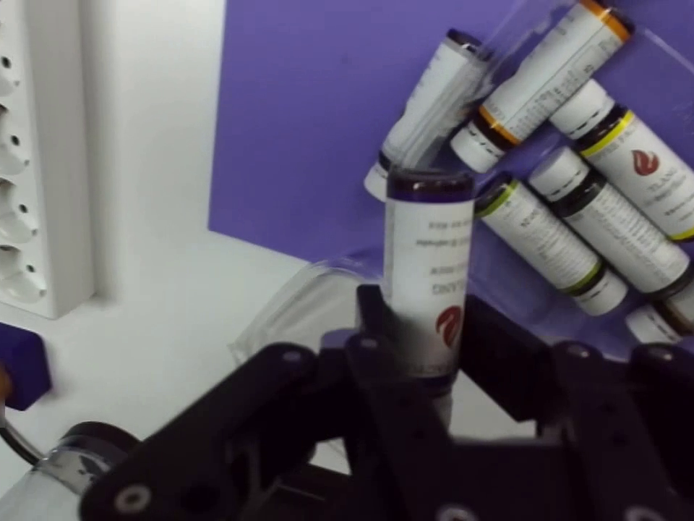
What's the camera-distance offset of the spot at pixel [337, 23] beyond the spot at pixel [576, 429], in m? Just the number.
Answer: 0.156
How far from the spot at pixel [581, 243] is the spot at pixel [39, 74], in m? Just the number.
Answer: 0.279
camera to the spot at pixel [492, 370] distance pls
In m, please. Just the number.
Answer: 0.142
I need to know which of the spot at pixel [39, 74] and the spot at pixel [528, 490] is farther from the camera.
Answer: spot at pixel [39, 74]
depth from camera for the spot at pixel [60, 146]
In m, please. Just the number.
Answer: 0.290
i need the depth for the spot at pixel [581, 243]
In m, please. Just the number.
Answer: 0.254
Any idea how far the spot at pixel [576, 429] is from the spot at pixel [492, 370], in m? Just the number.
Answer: 0.050
